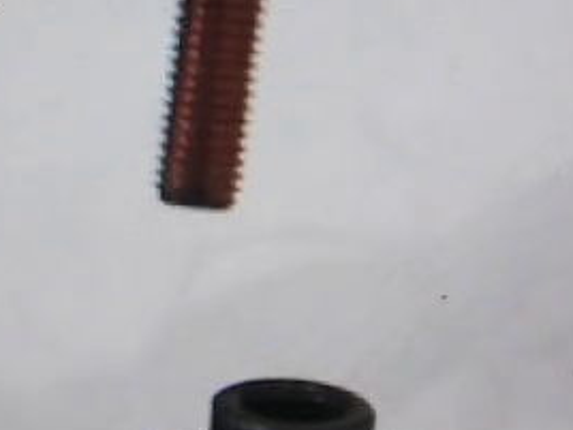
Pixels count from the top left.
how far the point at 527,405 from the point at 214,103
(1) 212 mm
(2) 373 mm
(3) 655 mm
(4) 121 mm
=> (1) 212 mm
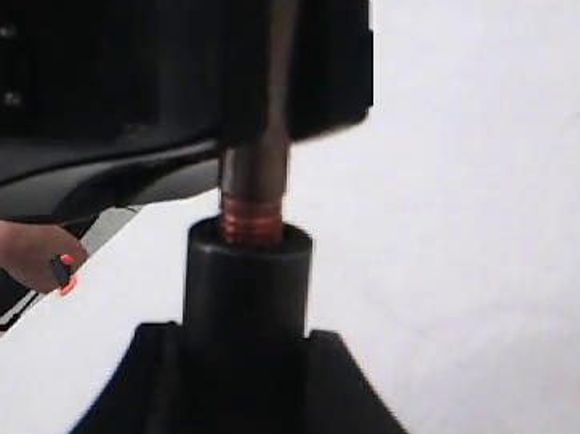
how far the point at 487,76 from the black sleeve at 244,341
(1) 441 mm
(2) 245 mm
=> (1) 441 mm
